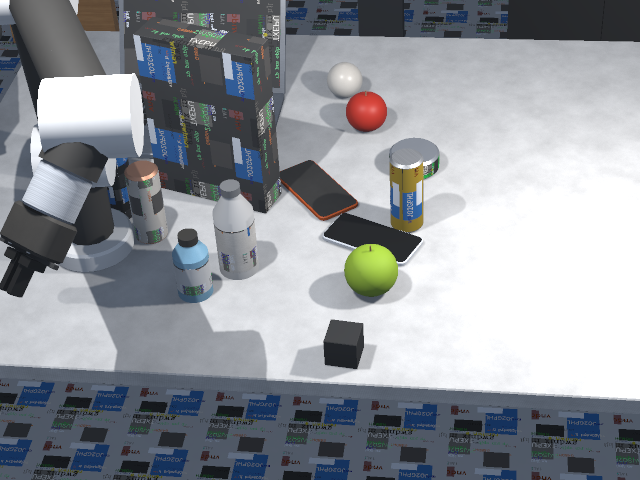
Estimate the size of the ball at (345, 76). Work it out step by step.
Actual size ≈ 6.3 cm
Edges: (345, 62), (345, 97)
Apparent size = 97 - 62 = 35 px
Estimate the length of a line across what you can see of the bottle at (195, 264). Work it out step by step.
Actual size ≈ 5.4 cm
Edges: (174, 268), (209, 262)
Apparent size = √((209 - 174)² + (268 - 262)²) = 36 px
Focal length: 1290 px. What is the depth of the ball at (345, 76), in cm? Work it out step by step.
Depth = focal length · actual size / apparent size = 1290 · 6.3 / 35 = 232.2 cm
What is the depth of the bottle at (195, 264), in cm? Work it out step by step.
Depth = focal length · actual size / apparent size = 1290 · 5.4 / 36 = 193.5 cm
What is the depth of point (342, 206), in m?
2.120
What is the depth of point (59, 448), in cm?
269.9
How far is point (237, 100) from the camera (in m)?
2.002
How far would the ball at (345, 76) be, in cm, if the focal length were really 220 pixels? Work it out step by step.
Depth = focal length · actual size / apparent size = 220 · 6.3 / 35 = 39.6 cm
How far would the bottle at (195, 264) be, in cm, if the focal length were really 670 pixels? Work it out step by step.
Depth = focal length · actual size / apparent size = 670 · 5.4 / 36 = 100.5 cm
